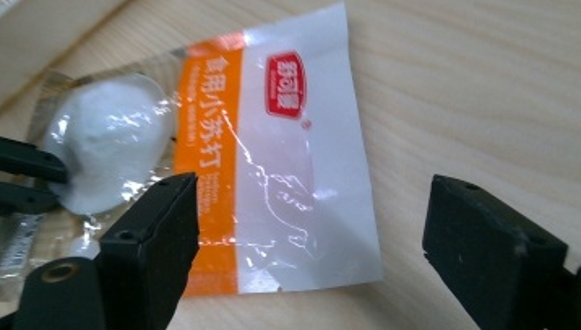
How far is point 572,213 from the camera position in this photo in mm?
137

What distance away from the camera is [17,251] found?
17.8 centimetres

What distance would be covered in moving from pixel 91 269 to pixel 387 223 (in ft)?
0.390

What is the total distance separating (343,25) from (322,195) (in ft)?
0.345

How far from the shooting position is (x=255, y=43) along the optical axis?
0.667 ft

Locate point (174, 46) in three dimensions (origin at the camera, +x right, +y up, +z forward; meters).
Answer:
(-0.081, 0.083, 0.244)

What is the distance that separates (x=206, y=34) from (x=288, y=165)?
0.132m

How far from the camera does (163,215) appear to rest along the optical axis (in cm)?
7.6

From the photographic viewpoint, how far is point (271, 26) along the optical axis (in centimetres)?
21.1

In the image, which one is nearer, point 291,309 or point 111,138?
point 291,309

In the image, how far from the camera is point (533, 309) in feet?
0.226

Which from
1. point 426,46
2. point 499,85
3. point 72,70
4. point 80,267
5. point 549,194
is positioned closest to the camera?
point 80,267

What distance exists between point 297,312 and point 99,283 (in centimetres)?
10.0

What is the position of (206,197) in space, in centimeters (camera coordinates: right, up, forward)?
(-3.9, -1.5, 16.2)

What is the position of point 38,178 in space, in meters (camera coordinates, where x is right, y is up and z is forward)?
(-0.143, -0.007, 0.193)

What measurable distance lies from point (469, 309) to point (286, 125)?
112 mm

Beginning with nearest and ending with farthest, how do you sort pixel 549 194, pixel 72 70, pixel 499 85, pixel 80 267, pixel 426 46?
pixel 80 267 → pixel 549 194 → pixel 499 85 → pixel 426 46 → pixel 72 70

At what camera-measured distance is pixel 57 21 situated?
0.251 m

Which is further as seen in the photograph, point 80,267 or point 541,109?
point 541,109

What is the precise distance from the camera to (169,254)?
7.6 cm

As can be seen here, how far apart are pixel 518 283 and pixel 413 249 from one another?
79 millimetres

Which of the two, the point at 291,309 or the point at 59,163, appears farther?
the point at 59,163

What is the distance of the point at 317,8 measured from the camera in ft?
0.735
